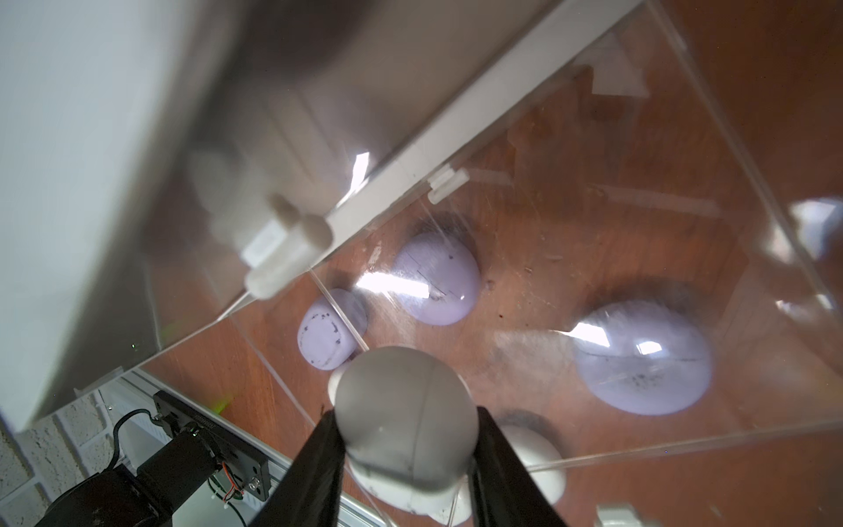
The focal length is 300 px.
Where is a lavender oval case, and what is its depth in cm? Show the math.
Location: (645, 363)
Opposite edges: (628, 301), (658, 414)
Size in pixels = √((658 − 628)² + (414 − 301)²) = 117 px
Actual size ≈ 4.9 cm
Depth = focal length × actual size ÷ size in pixels = 300 × 4.9 ÷ 117 = 12.6 cm
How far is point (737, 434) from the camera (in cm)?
13.7
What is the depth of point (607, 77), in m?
0.118
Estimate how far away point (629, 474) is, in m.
0.165
